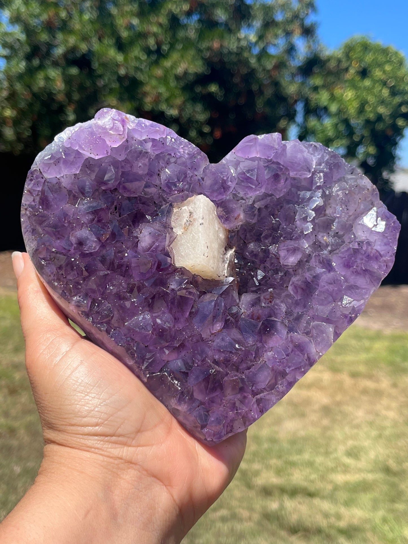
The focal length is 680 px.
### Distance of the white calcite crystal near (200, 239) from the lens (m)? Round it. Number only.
0.29

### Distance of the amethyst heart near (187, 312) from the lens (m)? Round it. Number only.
0.29

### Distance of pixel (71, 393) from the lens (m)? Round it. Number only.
0.28

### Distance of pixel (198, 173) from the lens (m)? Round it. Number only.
0.30

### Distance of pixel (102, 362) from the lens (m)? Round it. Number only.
0.29

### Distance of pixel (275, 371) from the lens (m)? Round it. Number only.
0.30

